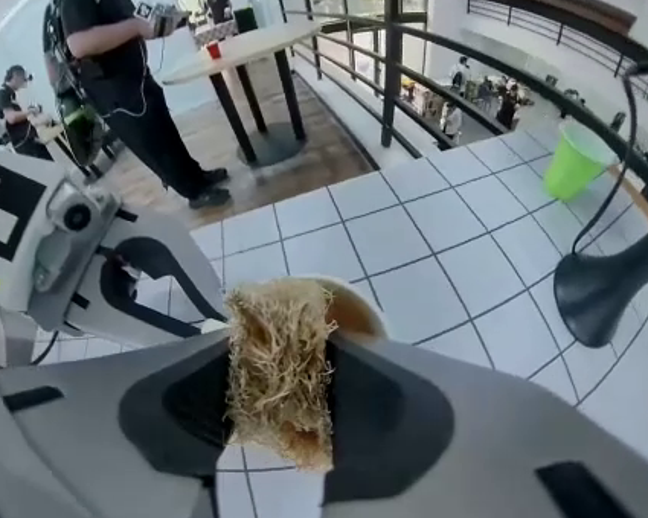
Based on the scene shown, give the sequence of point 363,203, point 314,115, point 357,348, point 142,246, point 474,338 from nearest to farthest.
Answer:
1. point 357,348
2. point 142,246
3. point 474,338
4. point 363,203
5. point 314,115

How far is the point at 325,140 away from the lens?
1555 millimetres

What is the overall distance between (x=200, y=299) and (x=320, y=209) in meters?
0.168

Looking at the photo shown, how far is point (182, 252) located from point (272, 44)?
111.2 centimetres

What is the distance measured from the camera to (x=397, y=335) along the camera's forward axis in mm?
192

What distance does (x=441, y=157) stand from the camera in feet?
0.909

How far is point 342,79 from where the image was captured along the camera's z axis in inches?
67.99

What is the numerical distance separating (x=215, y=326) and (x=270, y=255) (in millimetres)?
117

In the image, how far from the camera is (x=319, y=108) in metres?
1.794

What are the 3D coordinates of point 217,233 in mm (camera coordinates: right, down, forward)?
(-130, -28, 262)

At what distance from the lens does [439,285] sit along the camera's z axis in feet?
0.678

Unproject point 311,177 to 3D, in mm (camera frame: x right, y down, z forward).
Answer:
(-71, -517, 1403)

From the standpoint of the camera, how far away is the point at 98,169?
6.052ft

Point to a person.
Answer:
(121,37)

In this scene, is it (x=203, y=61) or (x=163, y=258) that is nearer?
(x=163, y=258)

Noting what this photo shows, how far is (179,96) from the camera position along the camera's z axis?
2142 mm

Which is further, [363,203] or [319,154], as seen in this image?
[319,154]

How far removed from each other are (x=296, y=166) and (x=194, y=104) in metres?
2.208
